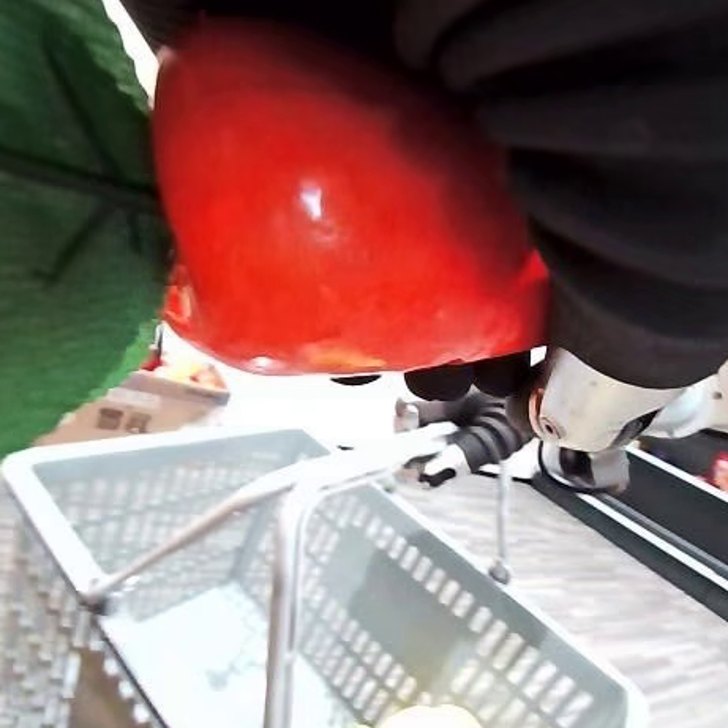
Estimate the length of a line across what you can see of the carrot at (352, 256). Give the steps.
Actual span ≈ 4.8 cm
Opposite edges: (342, 55), (359, 373)
Apparent span = sqrt((359 - 342)^2 + (373 - 55)^2) = 318 px
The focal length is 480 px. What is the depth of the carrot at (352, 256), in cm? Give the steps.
Depth = focal length * actual span / apparent span = 480 * 4.8 / 318 = 7.2 cm
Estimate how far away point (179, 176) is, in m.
0.067
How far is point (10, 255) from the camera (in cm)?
5.6
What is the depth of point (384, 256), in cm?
7.2
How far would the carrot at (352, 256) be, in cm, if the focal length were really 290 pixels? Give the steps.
Depth = focal length * actual span / apparent span = 290 * 4.8 / 318 = 4.4 cm
